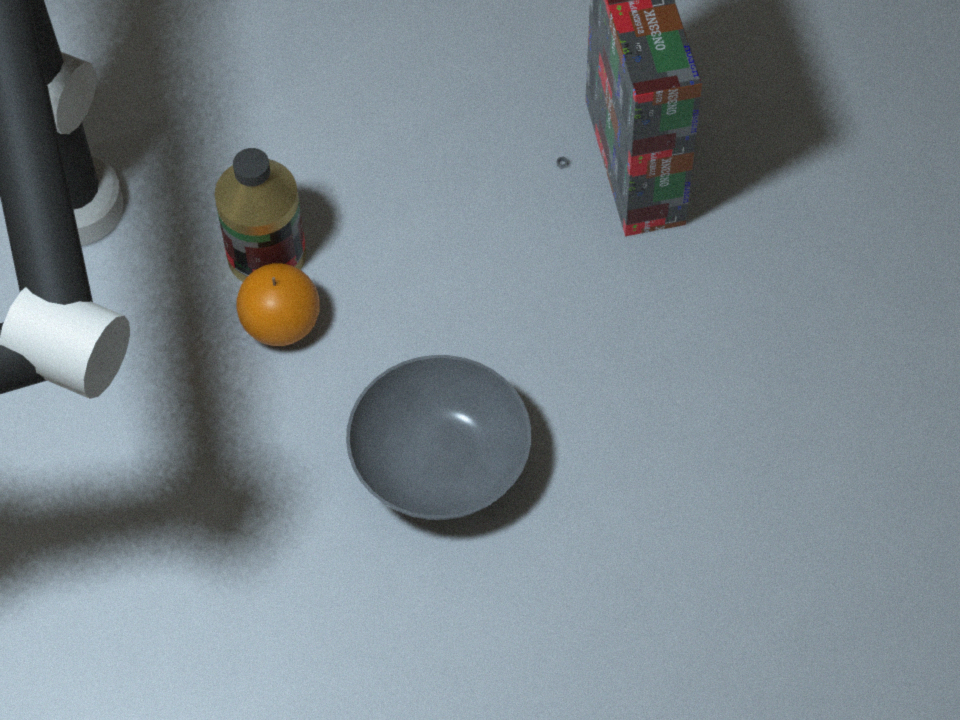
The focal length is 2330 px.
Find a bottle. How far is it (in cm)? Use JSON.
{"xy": [259, 214], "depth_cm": 193.9}
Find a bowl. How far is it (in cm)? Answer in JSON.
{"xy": [438, 437], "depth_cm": 194.8}
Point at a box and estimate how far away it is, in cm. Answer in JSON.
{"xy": [643, 108], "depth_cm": 188.6}
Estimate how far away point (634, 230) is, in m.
2.043
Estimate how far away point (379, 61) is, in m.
2.148
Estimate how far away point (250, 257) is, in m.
1.986
